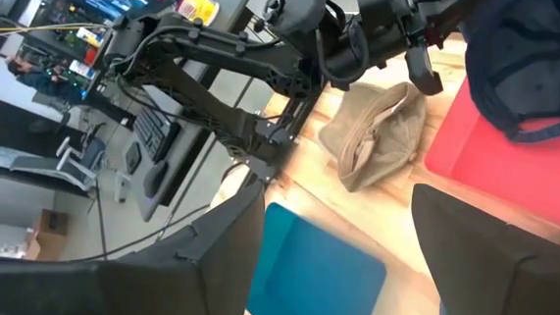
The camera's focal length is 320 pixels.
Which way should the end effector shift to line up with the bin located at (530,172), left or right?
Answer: right
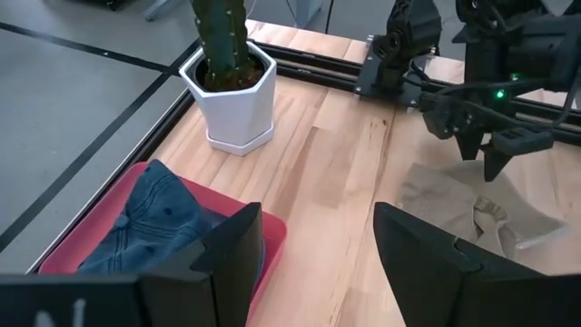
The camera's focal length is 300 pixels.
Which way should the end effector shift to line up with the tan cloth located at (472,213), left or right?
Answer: right
